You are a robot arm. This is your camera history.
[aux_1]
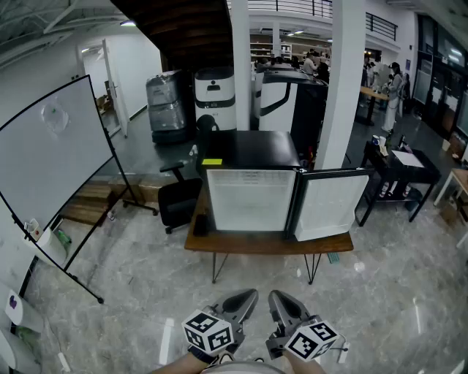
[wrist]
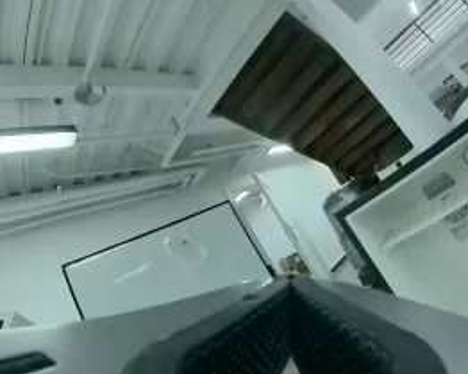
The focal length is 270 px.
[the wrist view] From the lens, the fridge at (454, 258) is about 0.59 m away.
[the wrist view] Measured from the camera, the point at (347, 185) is 2.57 m away.
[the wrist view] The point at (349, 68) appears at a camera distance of 2.29 m.
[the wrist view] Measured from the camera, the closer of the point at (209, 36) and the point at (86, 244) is the point at (209, 36).
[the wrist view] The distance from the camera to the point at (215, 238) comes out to 1.89 m.
